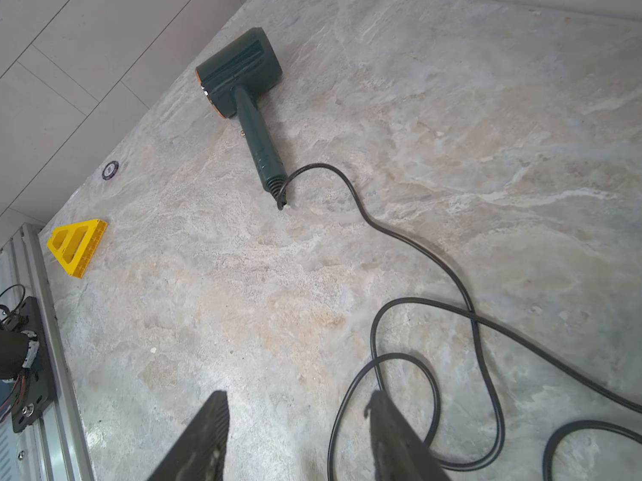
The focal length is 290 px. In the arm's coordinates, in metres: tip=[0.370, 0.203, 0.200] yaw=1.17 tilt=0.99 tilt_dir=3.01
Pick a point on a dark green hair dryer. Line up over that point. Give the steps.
Dark green hair dryer: pixel (241, 71)
Spot straight below the gripper: (377, 401)
Offset right in the image: about -0.138 m
Offset up in the image: about 0.391 m
Image right, in the arm's axes = (cos(yaw), sin(yaw)) = (cos(1.17), sin(1.17)) = (0.390, 0.921)
Image up, in the arm's axes = (-sin(yaw), cos(yaw)) = (-0.921, 0.390)
Move = offset right * image right + offset up * image up = -0.138 * (0.390, 0.921) + 0.391 * (-0.921, 0.390) = (-0.414, 0.025) m
Goal = tip + move = (0.370, 0.203) + (-0.414, 0.025) = (-0.044, 0.228) m
Length of the move = sqrt((-0.414)^2 + 0.025^2) = 0.415 m
Lined up to begin with (within 0.02 m)? 0.415 >= 0.02, so no
